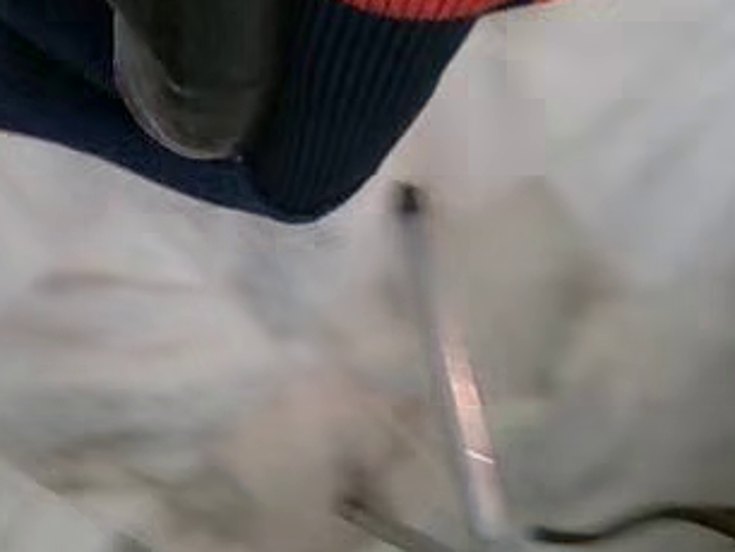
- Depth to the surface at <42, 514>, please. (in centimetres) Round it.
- 103 centimetres.
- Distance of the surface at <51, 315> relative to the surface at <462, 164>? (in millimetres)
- Around 431 millimetres.
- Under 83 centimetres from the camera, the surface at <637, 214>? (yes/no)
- no
